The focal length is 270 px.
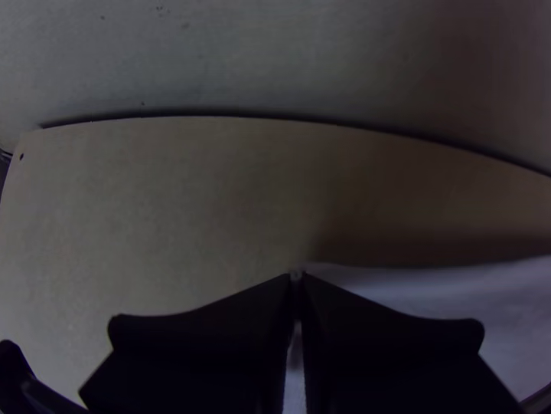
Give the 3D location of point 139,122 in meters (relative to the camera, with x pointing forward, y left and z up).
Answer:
(0.169, 0.100, 0.062)

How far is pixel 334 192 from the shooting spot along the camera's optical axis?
0.156m

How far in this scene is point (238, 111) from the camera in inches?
7.18

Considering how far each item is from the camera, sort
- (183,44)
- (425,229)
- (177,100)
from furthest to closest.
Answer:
1. (177,100)
2. (425,229)
3. (183,44)

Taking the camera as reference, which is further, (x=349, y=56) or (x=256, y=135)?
(x=256, y=135)

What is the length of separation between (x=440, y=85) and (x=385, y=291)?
0.424ft

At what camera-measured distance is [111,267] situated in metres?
0.143

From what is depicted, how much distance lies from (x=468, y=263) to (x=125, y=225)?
23.0 cm

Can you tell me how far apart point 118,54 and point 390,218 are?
200 millimetres

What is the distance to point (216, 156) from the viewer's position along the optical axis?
16.4 centimetres

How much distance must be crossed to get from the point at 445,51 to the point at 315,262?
140mm

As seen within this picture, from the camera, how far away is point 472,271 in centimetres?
12.9

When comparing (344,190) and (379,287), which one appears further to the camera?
(344,190)

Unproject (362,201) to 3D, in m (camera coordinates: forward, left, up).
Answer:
(0.154, -0.052, 0.004)

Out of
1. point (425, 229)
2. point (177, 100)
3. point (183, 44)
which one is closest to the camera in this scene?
point (183, 44)

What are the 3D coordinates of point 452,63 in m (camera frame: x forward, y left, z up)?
(0.109, -0.099, 0.083)

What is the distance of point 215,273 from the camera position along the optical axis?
0.143 meters

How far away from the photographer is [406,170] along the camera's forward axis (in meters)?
0.161

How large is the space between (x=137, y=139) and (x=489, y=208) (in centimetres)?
26.9

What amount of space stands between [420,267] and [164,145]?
18.3 centimetres

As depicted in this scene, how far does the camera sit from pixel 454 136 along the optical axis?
169 mm

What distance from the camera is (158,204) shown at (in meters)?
0.155
